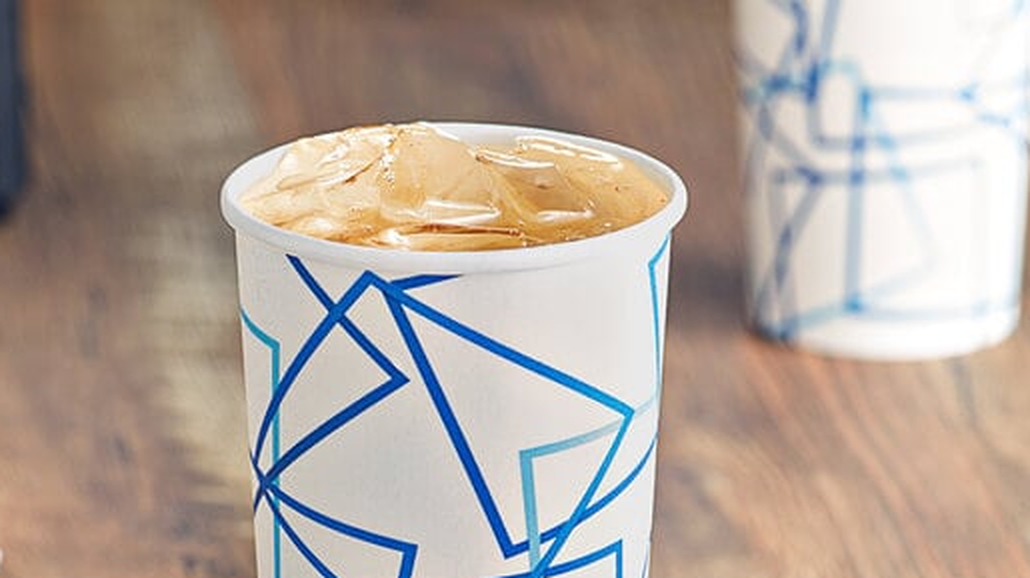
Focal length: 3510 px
depth separation the point at (535, 223) to the point at (841, 569) (cm)	35.1
the cup rim depth from viewpoint (cm)	62.1
measured depth of the point at (565, 521) (cm)	64.9
viewer distance to the point at (307, 213) (cm)	65.6
